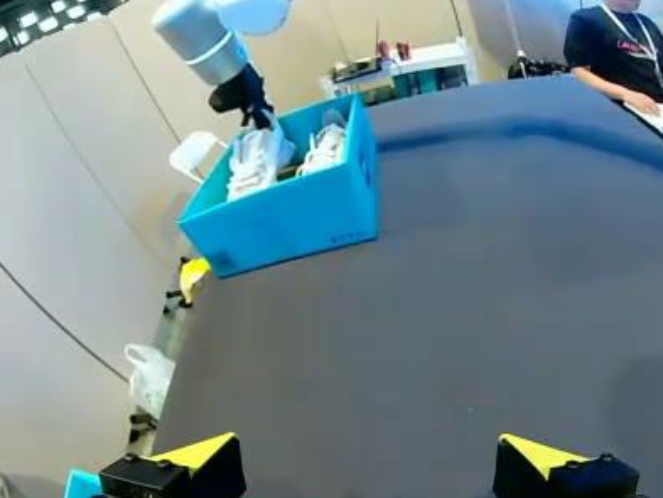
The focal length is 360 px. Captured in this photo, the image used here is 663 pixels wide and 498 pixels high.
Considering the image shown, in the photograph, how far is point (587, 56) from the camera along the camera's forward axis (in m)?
1.036

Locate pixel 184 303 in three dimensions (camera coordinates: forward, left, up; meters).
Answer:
(2.020, 0.894, -0.298)

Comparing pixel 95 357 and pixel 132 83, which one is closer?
pixel 95 357

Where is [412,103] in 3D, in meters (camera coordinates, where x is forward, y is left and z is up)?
(0.963, -0.222, 0.430)

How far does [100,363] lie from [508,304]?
1.673 m

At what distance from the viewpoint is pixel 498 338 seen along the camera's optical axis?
1.145 feet

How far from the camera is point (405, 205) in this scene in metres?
0.594

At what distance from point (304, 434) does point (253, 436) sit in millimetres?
68

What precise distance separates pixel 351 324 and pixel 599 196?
0.436 meters

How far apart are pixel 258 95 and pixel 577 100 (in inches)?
30.54

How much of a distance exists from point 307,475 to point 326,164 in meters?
0.479

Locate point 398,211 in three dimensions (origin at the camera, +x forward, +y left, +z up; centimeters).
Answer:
(58.5, -11.1, 6.3)

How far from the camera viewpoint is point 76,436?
1.051m

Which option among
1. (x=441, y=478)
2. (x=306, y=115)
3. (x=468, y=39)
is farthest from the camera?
(x=468, y=39)

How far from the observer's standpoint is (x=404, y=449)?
300 millimetres

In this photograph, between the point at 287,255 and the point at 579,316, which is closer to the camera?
the point at 579,316

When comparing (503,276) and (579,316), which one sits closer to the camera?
(579,316)

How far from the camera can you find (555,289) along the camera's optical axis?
36.2cm

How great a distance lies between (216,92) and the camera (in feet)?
2.082

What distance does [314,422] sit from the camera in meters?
0.359

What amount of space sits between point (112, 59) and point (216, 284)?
216.9 cm

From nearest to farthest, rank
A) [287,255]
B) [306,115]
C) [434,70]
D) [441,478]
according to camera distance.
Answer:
[441,478], [287,255], [306,115], [434,70]

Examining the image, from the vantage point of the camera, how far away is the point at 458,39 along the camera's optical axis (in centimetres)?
174.5
